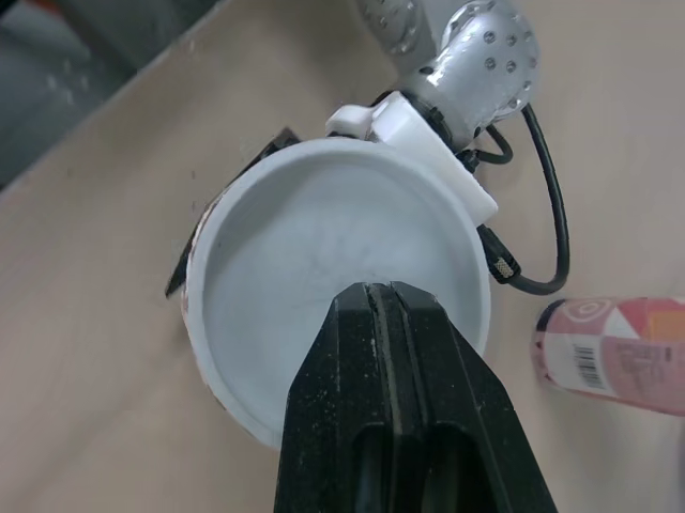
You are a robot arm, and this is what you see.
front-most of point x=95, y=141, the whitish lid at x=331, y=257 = whitish lid at x=331, y=257
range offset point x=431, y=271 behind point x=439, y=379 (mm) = 51
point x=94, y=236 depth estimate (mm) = 192
